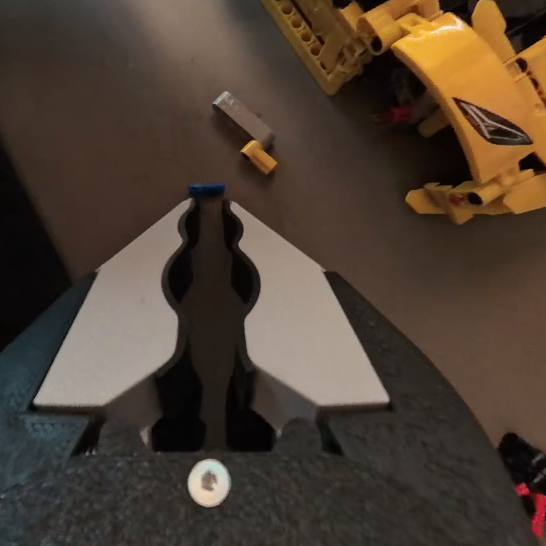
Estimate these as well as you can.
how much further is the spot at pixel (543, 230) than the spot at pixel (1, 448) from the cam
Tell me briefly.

Just about 12.6 cm.

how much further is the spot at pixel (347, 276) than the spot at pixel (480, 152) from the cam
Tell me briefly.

Just about 3.8 cm.

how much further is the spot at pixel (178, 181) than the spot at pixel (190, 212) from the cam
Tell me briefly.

Just about 3.0 cm.

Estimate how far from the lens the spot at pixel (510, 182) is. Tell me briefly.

13.2 cm.

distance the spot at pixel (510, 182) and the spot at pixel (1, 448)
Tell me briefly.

15.8 cm or so.

